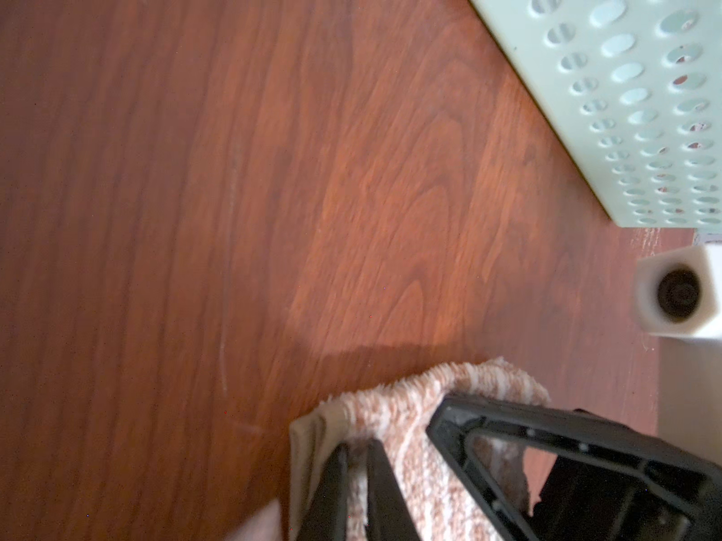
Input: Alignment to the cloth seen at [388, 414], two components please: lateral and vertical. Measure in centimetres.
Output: right 0.9 centimeters / up 0.2 centimeters
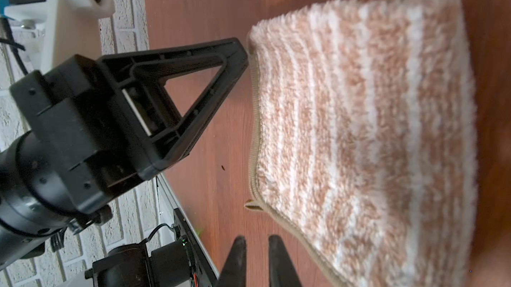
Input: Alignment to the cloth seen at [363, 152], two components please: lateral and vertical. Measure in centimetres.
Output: right 4.4 centimeters / up 2.6 centimeters
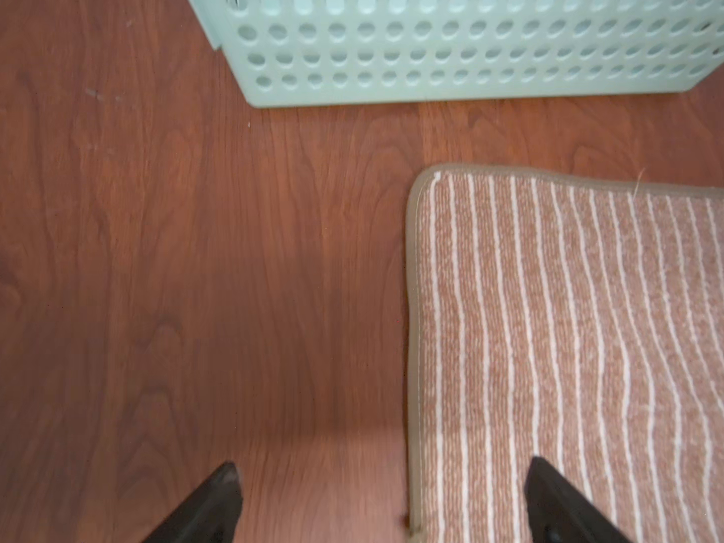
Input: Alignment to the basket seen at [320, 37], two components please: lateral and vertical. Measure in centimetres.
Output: left 3.5 centimeters / up 11.2 centimeters
